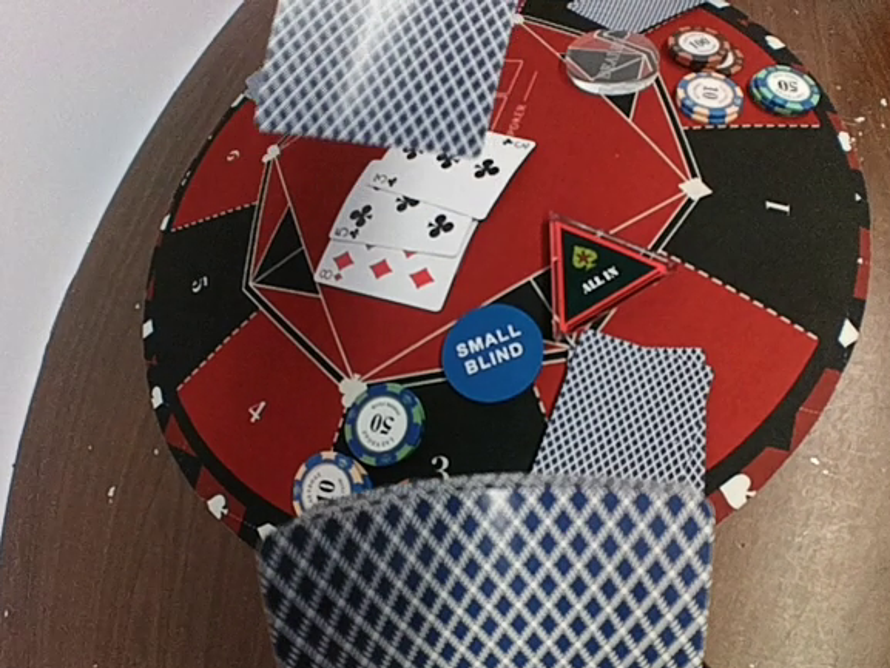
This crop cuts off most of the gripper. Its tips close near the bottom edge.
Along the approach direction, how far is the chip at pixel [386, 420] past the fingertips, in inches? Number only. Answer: 5.8
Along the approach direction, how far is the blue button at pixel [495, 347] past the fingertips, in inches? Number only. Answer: 6.4
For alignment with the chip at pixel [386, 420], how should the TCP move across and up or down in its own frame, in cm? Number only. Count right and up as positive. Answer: (-5.9, -2.6)
